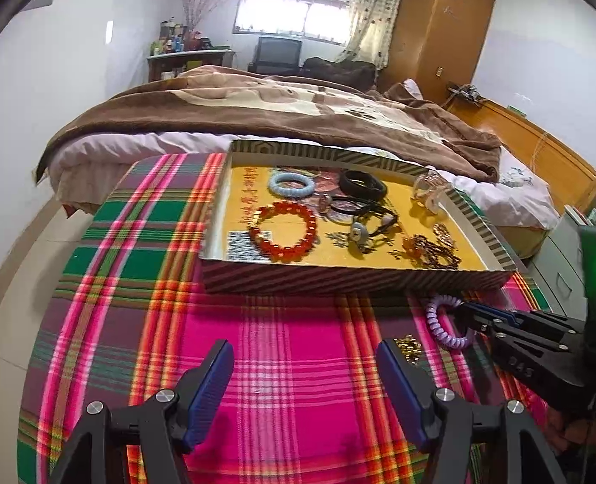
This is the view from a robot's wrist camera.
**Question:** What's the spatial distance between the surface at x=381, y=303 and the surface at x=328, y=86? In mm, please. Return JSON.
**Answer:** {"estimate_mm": 1882}

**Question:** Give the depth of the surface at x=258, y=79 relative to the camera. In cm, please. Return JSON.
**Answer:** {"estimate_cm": 113.4}

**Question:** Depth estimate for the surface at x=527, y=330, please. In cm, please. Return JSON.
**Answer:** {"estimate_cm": 15.1}

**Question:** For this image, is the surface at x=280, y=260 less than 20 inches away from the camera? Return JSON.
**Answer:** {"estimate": true}

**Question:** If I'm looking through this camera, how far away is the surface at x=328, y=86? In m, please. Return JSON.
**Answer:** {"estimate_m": 1.654}

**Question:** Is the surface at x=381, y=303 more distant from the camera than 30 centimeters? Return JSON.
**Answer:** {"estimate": false}

